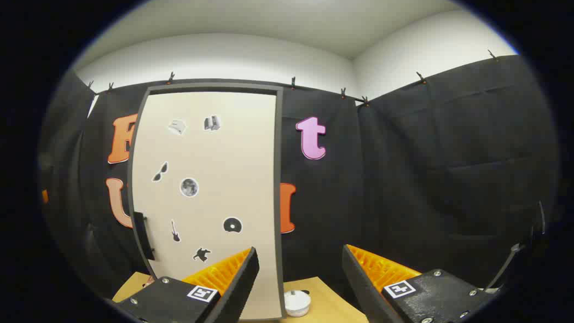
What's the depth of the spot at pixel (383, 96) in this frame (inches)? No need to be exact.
40 inches from the camera.
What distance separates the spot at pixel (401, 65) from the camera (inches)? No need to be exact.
46 inches.
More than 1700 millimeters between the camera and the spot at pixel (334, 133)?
No
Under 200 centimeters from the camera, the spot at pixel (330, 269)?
Yes
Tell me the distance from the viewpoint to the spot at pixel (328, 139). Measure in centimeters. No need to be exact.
Maybe 106 centimeters.
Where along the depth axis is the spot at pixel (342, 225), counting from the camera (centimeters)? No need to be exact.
I'd estimate 97 centimeters.
